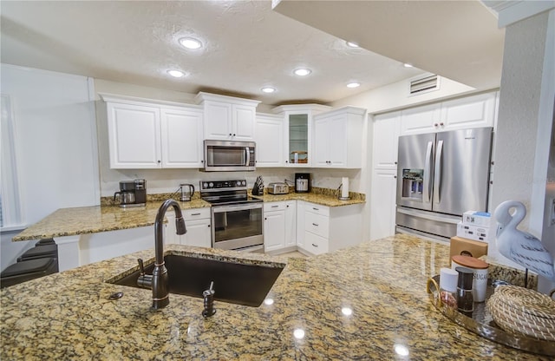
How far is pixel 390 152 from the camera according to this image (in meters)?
3.06

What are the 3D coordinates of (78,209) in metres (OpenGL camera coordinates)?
(-2.28, -0.33, -2.67)

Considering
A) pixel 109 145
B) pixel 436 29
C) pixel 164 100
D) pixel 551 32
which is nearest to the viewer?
pixel 551 32

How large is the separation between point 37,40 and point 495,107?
3.95 meters

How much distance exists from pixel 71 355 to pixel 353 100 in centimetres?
367

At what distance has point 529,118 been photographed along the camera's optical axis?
0.92m

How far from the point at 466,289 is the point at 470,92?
2.22 m

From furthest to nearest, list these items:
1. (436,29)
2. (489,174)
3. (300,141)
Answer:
1. (300,141)
2. (489,174)
3. (436,29)

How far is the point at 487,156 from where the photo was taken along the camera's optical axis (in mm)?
2131

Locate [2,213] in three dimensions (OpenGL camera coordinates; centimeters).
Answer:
(-293, -35, -248)

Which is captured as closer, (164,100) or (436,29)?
(436,29)

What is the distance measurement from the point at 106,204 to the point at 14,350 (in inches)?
105

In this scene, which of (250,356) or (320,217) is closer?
(250,356)

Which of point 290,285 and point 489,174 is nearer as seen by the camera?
point 290,285

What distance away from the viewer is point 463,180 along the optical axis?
2.29 meters

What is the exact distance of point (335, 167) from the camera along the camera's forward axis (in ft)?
11.2

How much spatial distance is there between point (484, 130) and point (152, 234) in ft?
10.7

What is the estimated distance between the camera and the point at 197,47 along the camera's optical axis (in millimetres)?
1979

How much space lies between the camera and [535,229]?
904 millimetres

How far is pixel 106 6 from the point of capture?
148cm

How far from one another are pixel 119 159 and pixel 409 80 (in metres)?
3.48

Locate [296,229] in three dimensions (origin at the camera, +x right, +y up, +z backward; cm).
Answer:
(29, -76, -360)

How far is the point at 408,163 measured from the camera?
2.76 metres
